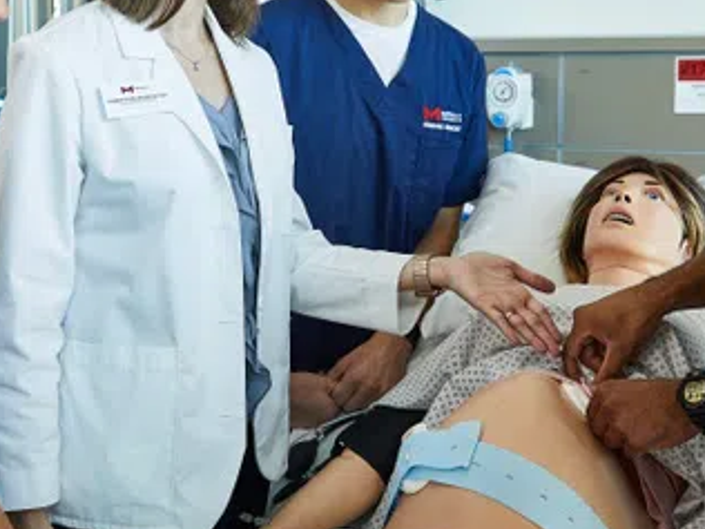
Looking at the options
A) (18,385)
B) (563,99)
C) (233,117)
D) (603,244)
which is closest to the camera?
(18,385)

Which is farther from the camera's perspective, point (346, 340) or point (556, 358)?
point (346, 340)

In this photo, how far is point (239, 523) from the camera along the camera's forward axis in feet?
6.15

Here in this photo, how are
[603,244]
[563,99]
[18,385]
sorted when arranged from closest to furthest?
[18,385] → [603,244] → [563,99]

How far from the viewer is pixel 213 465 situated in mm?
1647

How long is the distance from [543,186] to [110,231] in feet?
4.35

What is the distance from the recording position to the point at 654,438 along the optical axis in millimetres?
1644

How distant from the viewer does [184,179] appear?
1606mm

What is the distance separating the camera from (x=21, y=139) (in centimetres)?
151

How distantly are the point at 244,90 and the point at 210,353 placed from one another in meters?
0.40

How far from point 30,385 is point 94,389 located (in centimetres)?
12

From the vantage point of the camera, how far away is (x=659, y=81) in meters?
2.96

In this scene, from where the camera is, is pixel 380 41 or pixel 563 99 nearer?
pixel 380 41

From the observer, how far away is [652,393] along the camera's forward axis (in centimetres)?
165

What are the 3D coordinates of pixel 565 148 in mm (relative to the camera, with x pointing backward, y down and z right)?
(-3088, -275, 498)

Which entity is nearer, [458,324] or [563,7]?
[458,324]

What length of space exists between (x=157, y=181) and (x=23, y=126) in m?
0.18

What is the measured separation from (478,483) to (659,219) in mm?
806

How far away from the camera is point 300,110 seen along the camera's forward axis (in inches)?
97.6

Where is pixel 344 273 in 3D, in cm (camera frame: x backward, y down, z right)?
(-195, 1, -1)

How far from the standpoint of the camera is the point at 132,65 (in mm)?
1594

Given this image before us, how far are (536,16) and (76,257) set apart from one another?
2.01 meters

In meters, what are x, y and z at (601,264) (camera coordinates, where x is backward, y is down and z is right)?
(-2.34, 0.00, 0.44)
